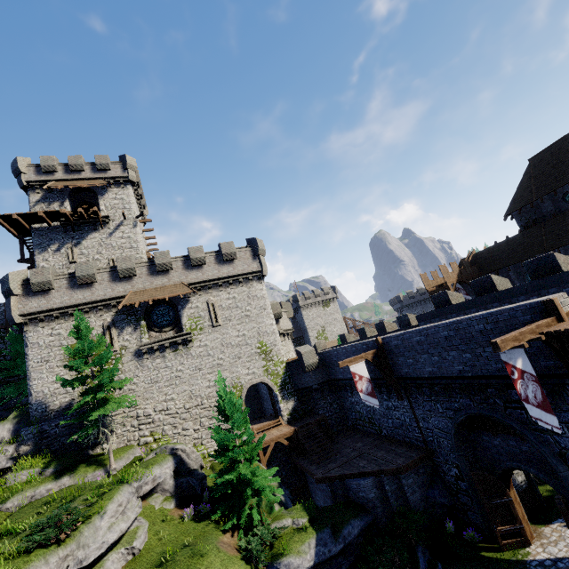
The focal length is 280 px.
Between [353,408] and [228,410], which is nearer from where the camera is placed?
[228,410]

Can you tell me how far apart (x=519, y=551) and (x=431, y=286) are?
91.5 ft

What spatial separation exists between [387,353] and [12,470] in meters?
25.2

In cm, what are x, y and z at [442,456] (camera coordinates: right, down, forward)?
(909, 991, 1639)

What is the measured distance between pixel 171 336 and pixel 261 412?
1469 cm

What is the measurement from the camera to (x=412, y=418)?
18031mm

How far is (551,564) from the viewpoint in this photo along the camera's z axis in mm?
12359

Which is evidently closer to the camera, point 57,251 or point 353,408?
point 353,408

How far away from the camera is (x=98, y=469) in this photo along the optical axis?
17.9 meters

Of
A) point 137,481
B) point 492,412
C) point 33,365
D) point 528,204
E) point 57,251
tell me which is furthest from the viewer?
point 528,204

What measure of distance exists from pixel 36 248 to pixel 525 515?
42.4 m

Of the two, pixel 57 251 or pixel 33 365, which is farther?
pixel 57 251

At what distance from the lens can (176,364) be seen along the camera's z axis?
24109 mm

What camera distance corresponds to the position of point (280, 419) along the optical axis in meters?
25.0

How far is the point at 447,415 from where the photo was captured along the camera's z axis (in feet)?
50.8

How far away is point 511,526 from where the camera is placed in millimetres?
13719

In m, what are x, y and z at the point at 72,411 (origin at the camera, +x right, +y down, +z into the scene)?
(-14.10, 8.43, 18.92)

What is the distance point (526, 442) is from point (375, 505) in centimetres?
855

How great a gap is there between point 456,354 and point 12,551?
2051 centimetres

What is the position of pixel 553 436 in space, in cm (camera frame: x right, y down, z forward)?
(1041, 590, 1101)

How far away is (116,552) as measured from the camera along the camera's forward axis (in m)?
12.7

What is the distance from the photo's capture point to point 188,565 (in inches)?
469

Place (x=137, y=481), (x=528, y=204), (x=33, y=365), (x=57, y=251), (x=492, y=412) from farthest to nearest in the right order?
(x=528, y=204) > (x=57, y=251) > (x=33, y=365) > (x=137, y=481) > (x=492, y=412)
